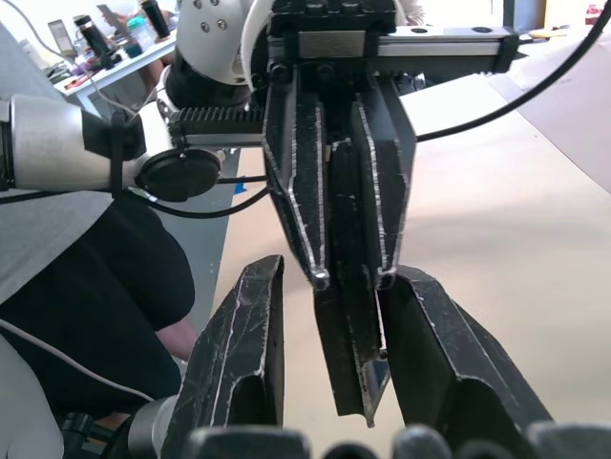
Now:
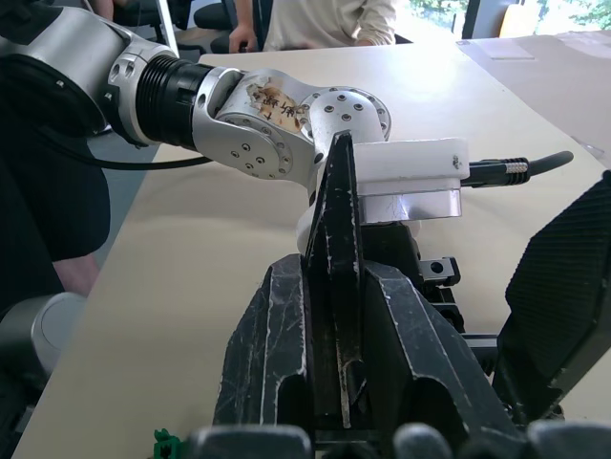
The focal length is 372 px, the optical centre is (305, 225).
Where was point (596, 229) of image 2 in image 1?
moved
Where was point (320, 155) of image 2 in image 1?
hidden
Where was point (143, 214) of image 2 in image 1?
hidden
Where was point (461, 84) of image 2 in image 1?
[491, 136]
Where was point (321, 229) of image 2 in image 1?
on the gripper
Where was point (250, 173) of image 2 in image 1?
hidden
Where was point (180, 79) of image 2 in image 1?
moved
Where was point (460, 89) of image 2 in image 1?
[490, 144]
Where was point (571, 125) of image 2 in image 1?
out of view
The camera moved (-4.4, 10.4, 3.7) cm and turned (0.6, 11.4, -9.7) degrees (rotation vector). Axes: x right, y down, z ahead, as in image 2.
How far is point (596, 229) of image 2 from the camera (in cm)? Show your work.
Match in image 1: it moved, so can't triangulate
Depth ~ 7.7 cm
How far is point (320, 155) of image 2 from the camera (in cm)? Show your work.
Match in image 1: hidden, so can't triangulate
Depth ~ 20.5 cm
